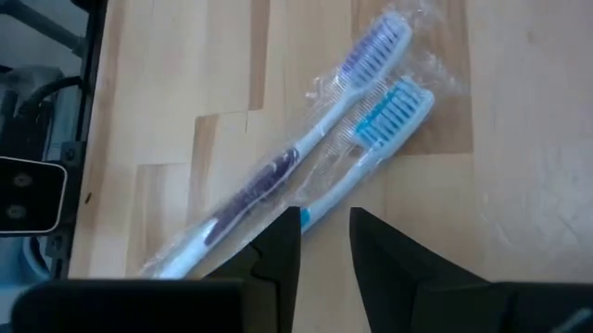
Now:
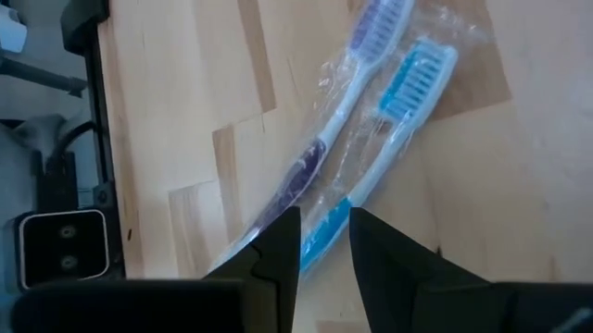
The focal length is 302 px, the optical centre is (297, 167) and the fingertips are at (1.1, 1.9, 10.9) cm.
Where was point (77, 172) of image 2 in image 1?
[50, 124]
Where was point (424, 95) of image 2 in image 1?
[397, 130]
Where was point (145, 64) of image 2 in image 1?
[147, 36]
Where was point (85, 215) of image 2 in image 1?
[47, 168]
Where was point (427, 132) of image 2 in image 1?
[393, 164]
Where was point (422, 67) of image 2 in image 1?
[400, 103]
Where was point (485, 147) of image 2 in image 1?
[441, 190]
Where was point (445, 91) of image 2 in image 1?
[418, 130]
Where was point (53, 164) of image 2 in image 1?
[27, 108]
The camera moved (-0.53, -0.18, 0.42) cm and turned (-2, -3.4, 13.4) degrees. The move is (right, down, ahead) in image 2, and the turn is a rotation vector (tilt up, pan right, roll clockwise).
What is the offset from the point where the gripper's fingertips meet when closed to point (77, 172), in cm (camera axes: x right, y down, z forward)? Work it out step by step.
Match in image 1: (50, 124)
Lens distortion: small
With the camera's turn undone = (50, 124) rotated by (2, 3.4, -13.4) degrees = (74, 170)
Disparity in x = 74 - 77 = -3 px, too small to triangulate
Depth by eye: about 20.4 cm
Right of the camera: about -15.1 cm
Down from the camera: about 0.4 cm
Offset = (right, down, depth) - fingertips = (-15.1, 0.4, 20.4) - (1.1, 1.9, 10.9) = (-16.2, -1.5, 9.5) cm
Is that point where the fingertips would close? no
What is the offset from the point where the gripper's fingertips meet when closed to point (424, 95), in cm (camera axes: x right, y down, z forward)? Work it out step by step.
Match in image 1: (397, 130)
Lens distortion: small
With the camera's turn undone = (397, 130) rotated by (2, 3.4, -13.4) degrees = (405, 94)
Disparity in x = 405 - 424 = -19 px
Pixels from centre = 405 - 297 = 108 px
Depth = (focal length * move right - pixels from centre * move ahead) / disparity = (302 * (-0.53) - 108 * 0.42) / (-19) = (-160.06 - 45.36) / (-19) = -205.42 / (-19) = 10.8 cm
Right of the camera = (x - centre x) * depth / focal length = (424 - 297) * 10.8 / 302 = 4.5 cm
Down from the camera = (y - centre y) * depth / focal length = (95 - 167) * 10.8 / 302 = -2.6 cm
Offset = (right, down, depth) - fingertips = (4.5, -2.6, 10.8) - (1.1, 1.9, 10.9) = (3.4, -4.5, -0.1) cm
Is that point where the fingertips would close? no
